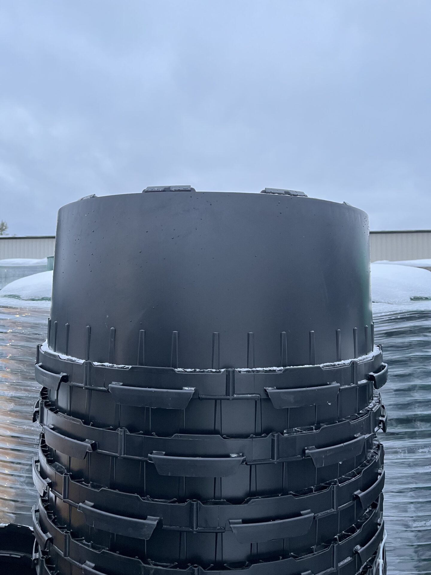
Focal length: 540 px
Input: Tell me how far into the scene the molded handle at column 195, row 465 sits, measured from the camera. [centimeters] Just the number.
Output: 95.3
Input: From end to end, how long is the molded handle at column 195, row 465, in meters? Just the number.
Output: 0.160
